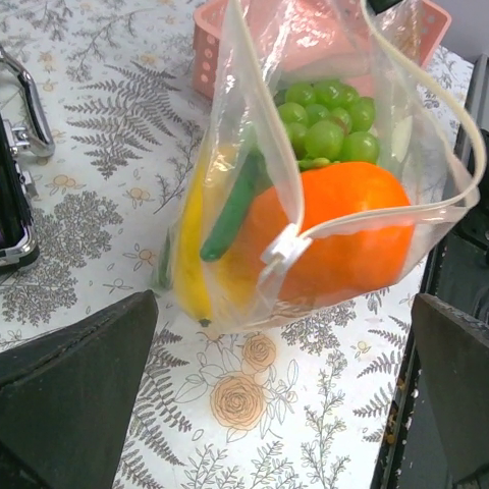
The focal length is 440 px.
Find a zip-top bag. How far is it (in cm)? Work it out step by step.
Position in the image: (332, 188)
Edge pixels: (204, 137), (470, 208)
Apparent size = sqrt((470 - 204)^2 + (208 - 137)^2) = 275 px
Physical size ≈ 11.5 cm
Depth = focal length * physical size / apparent size = 440 * 11.5 / 275 = 18.4 cm
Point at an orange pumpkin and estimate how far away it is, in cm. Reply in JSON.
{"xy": [347, 265], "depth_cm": 18.1}
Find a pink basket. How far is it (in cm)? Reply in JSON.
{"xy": [206, 43], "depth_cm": 41.7}
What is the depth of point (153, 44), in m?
0.480
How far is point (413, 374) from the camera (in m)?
0.376
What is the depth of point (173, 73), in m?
0.466
